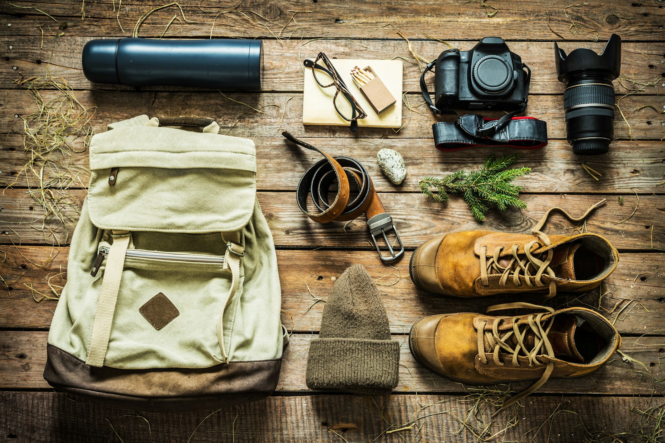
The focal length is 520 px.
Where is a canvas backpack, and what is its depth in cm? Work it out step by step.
Pixel: (169, 275)
Edges: (161, 410), (177, 119)
Size in pixels = sqrt((177 - 161)**2 + (410 - 119)**2) = 291 px
Real size ~ 39.2 cm
Distance from the camera = focal length * real size / size in pixels = 520 * 39.2 / 291 = 70.0 cm
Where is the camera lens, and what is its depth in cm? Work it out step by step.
Pixel: (590, 95)
Edges: (588, 155), (590, 50)
Size in pixels = sqrt((590 - 588)**2 + (155 - 50)**2) = 105 px
Real size ~ 15.3 cm
Distance from the camera = focal length * real size / size in pixels = 520 * 15.3 / 105 = 75.8 cm
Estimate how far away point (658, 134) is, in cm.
80.9
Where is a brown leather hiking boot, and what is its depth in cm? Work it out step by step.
Pixel: (515, 344)
Edges: (409, 346), (620, 343)
Size in pixels = sqrt((620 - 409)**2 + (346 - 343)**2) = 211 px
Real size ~ 29.5 cm
Distance from the camera = focal length * real size / size in pixels = 520 * 29.5 / 211 = 72.7 cm
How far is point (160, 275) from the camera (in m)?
0.712
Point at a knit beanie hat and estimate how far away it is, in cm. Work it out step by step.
Pixel: (354, 340)
Edges: (353, 393), (354, 265)
Size in pixels = sqrt((354 - 353)**2 + (393 - 265)**2) = 128 px
Real size ~ 18.1 cm
Distance from the camera = focal length * real size / size in pixels = 520 * 18.1 / 128 = 73.5 cm
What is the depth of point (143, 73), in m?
0.770
